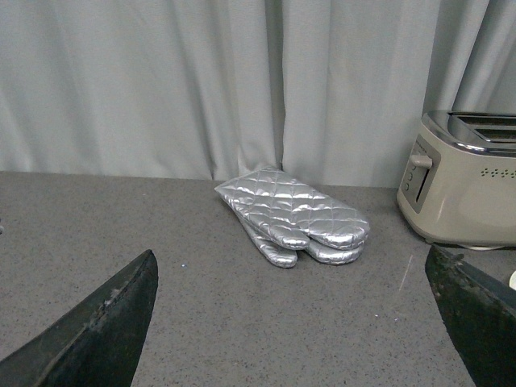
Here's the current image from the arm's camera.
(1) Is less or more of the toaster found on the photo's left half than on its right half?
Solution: Less.
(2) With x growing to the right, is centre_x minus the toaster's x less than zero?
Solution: Yes.
